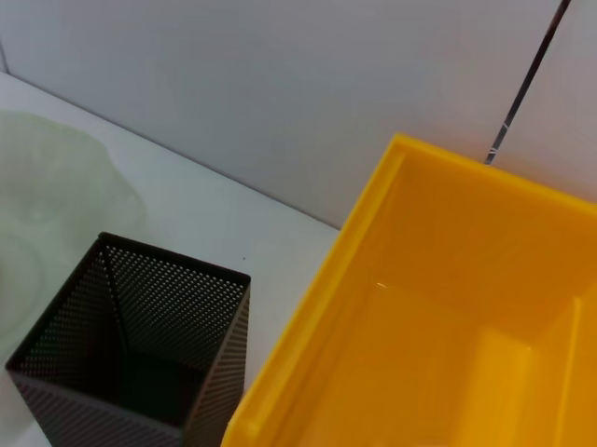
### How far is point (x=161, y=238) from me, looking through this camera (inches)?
15.6 in

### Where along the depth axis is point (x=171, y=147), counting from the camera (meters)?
0.453 m

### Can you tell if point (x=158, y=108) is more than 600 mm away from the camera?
nope

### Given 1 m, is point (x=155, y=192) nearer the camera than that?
yep

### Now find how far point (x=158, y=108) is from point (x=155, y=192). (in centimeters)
6.3 cm

